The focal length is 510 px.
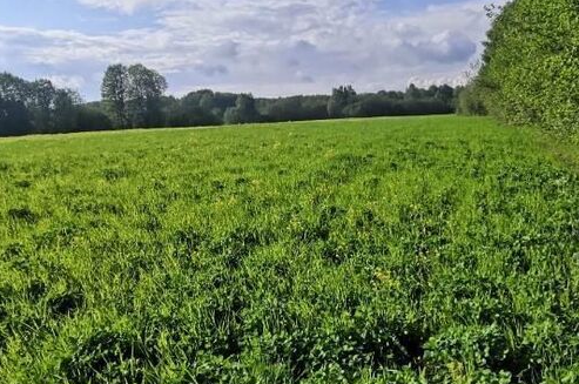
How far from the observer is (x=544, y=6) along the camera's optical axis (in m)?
15.4

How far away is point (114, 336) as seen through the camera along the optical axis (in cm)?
511

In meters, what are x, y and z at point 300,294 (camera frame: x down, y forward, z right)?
(1.20, 5.97, 0.12)

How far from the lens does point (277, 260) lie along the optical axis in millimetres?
7209

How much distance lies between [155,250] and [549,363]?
5.70 m

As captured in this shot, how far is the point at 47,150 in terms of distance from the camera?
2972cm

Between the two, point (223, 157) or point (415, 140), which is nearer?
point (223, 157)

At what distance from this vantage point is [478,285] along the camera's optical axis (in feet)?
19.1

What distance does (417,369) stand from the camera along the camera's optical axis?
448 centimetres

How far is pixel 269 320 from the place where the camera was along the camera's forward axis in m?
5.34

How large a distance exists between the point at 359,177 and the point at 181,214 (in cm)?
553

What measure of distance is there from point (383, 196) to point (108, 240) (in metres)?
5.65

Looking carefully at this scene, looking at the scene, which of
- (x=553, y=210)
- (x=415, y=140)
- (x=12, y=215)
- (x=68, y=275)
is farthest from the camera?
(x=415, y=140)

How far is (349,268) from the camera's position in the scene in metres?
6.66

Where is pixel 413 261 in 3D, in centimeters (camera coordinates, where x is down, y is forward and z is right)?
(93, 683, 167)

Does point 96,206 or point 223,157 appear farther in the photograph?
point 223,157

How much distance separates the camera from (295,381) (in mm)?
4325

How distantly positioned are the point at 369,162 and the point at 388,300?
1202cm

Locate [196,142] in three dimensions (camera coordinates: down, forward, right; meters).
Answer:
(-2.91, 30.61, -5.49)

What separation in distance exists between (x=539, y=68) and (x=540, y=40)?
1.88 metres

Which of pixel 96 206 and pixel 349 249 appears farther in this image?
pixel 96 206

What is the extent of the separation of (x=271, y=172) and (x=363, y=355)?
11468 mm

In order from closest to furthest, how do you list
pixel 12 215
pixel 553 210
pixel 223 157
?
pixel 553 210
pixel 12 215
pixel 223 157
